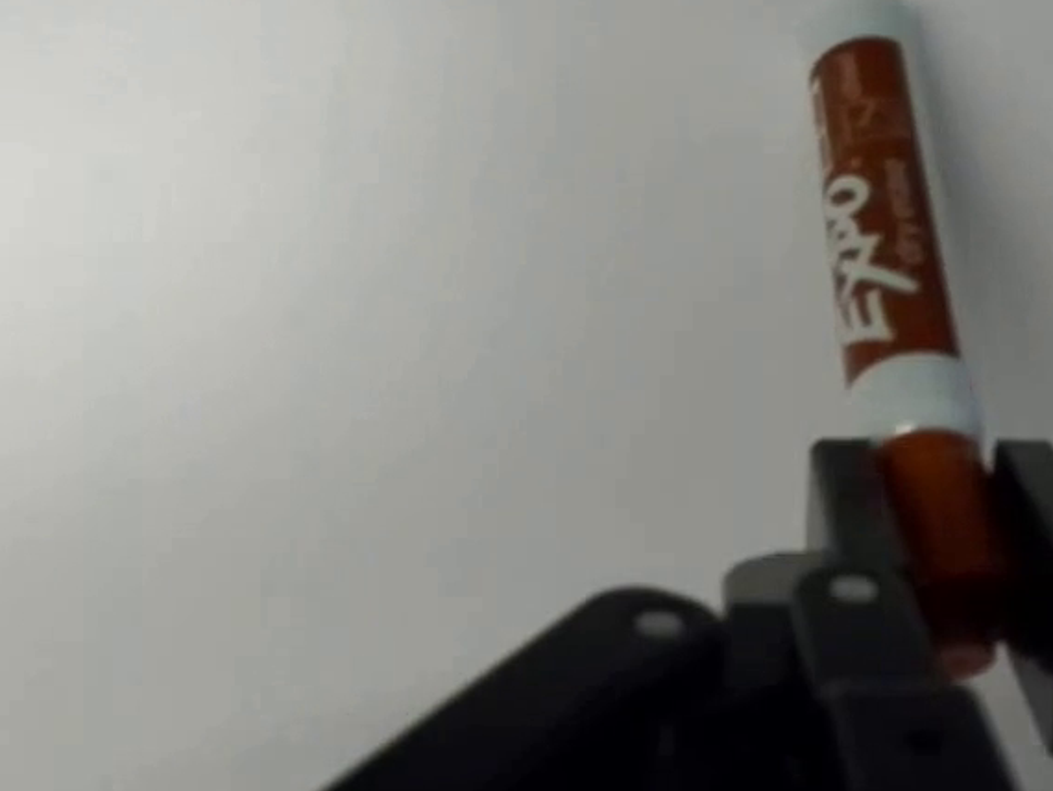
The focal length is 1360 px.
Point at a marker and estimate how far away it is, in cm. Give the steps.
Location: (900, 350)
Edge pixels: (839, 339), (952, 319)
Span in the image = sqrt((952 - 839)**2 + (339 - 319)**2) = 115 px
Actual span ~ 1.5 cm
Depth = focal length * actual span / span in the image = 1360 * 1.5 / 115 = 17.7 cm
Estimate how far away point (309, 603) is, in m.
0.233
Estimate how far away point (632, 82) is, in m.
0.234
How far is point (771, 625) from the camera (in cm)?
13.0
